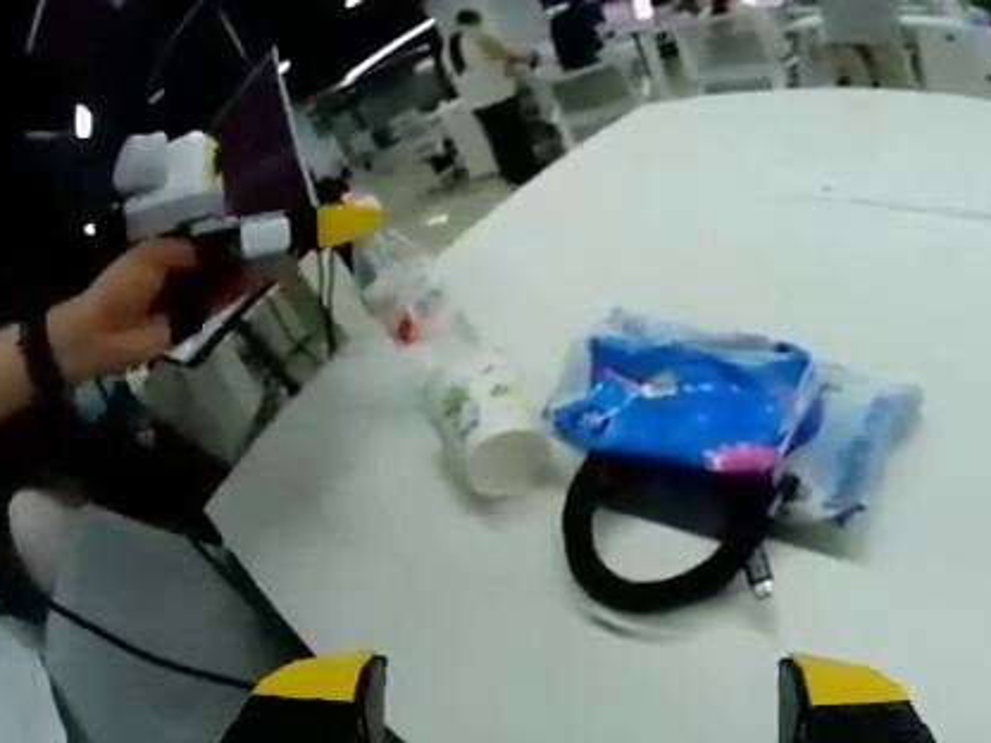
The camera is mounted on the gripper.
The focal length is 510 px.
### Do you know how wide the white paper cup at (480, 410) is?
5.9 centimetres

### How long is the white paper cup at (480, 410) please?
10.0 centimetres

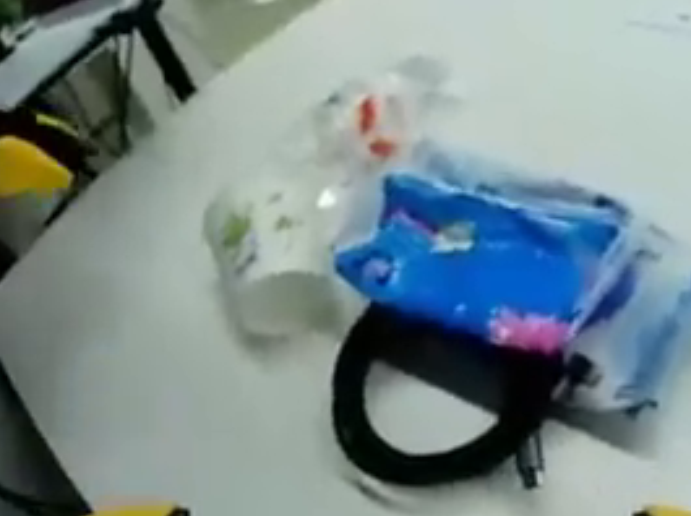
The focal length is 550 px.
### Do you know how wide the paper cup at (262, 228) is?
6.6 centimetres

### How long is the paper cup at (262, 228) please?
9.3 centimetres

